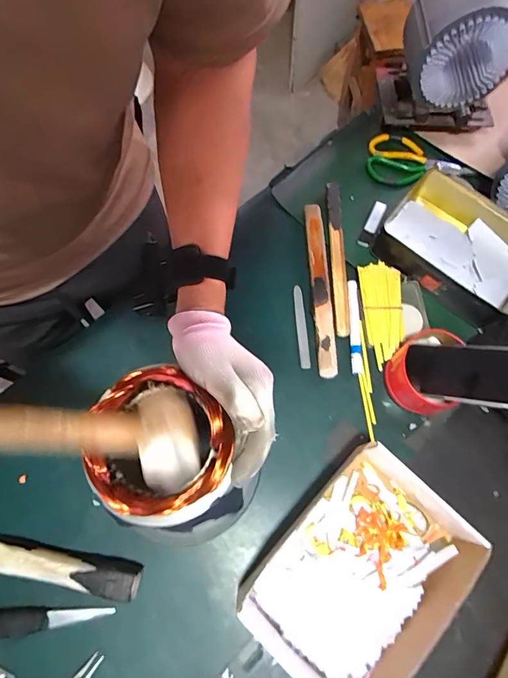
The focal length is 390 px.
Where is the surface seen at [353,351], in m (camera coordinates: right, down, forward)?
(0.147, 0.019, 0.573)

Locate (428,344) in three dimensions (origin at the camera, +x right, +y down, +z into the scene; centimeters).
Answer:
(25.1, 0.8, 55.9)

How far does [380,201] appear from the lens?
65.1 centimetres

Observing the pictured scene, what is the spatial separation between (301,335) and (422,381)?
0.185 metres

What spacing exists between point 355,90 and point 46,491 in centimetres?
166.7

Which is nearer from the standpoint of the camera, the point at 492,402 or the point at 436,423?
the point at 492,402

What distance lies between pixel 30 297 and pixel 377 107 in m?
0.658

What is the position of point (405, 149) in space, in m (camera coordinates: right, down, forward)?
(0.273, -0.339, 0.711)

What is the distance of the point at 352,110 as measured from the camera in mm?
1584

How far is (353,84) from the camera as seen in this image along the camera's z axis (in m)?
1.532

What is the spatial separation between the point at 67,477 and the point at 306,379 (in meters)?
0.348

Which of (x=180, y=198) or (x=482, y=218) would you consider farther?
(x=482, y=218)

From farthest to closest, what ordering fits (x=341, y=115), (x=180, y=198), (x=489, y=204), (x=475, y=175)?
1. (x=341, y=115)
2. (x=475, y=175)
3. (x=489, y=204)
4. (x=180, y=198)

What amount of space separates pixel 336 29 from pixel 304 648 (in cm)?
221.8

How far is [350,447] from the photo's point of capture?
1.758ft

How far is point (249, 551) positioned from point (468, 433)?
0.342m

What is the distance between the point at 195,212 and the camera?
361 millimetres

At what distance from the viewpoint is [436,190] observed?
0.628 meters

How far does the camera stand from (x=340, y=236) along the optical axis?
0.624 meters

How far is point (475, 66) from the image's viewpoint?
24.11 inches

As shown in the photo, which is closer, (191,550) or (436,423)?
(191,550)

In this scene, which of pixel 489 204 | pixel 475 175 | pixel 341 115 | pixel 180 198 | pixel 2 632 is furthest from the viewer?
pixel 341 115

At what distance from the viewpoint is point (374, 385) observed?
0.563 meters
